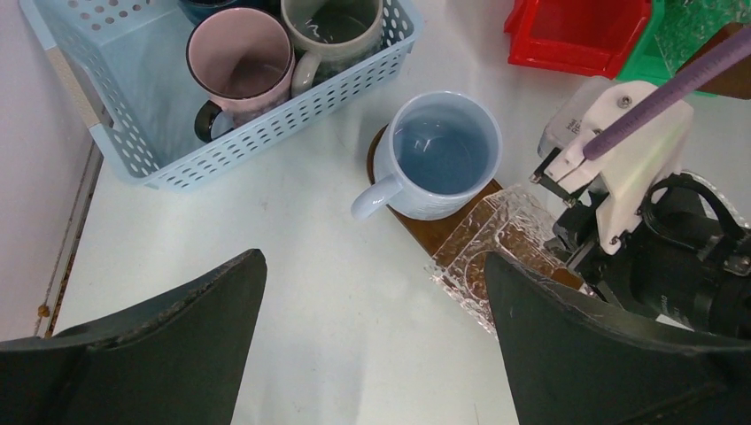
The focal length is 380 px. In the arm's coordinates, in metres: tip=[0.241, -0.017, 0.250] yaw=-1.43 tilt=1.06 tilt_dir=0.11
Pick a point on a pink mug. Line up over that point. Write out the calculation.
Pink mug: at (241, 52)
Where the gripper would land: (362, 275)
Offset right in the image ≈ -0.123 m
Offset up in the image ≈ 0.217 m
Image right, in the arm's axes = (cos(yaw), sin(yaw)) = (cos(-1.43), sin(-1.43)) = (0.140, -0.990)
Image up, in the arm's axes = (-sin(yaw), cos(yaw)) = (0.990, 0.140)
Move = offset right × image right + offset up × image up = -0.123 × (0.140, -0.990) + 0.217 × (0.990, 0.140) = (0.198, 0.152) m
Goal = tip + move = (0.241, -0.017) + (0.198, 0.152) = (0.439, 0.135) m
Length of the move = √(0.198² + 0.152²) = 0.250 m
Already lined up (within 0.02 m)? 0.250 ≥ 0.02, so no
